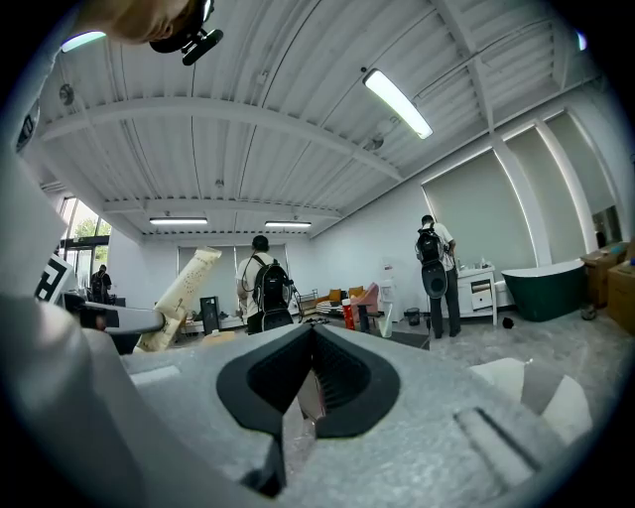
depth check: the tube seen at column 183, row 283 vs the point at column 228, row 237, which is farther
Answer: the point at column 228, row 237
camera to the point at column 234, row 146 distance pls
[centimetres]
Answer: 157.8 cm
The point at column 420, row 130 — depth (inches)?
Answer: 51.0 in
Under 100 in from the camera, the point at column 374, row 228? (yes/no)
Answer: no
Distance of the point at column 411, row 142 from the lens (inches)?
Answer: 73.8 in
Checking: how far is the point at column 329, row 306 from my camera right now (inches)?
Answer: 155.7 in
